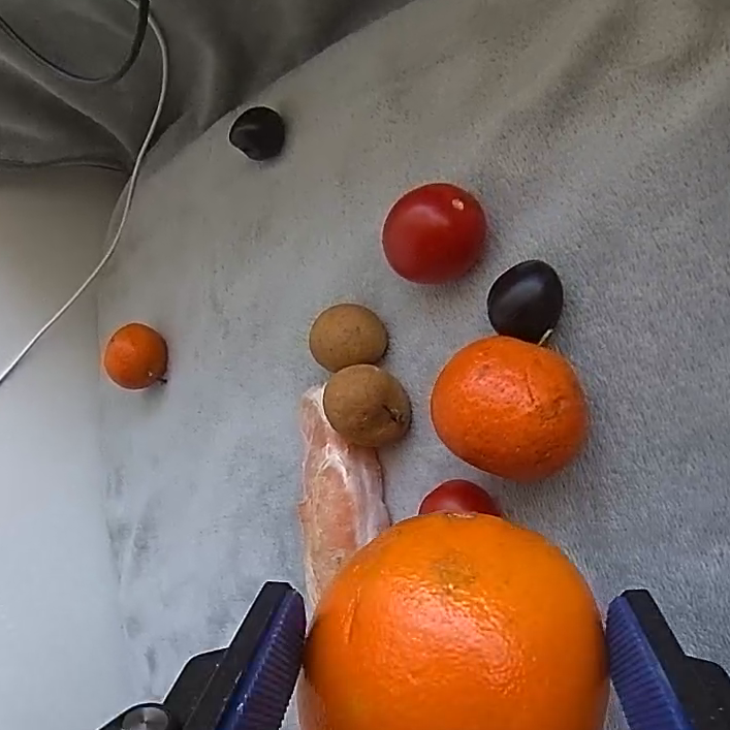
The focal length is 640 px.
Q1. Set the gripper width for the small cherry tomato at (436, 226): how wide is it?
A1. About 32 mm.

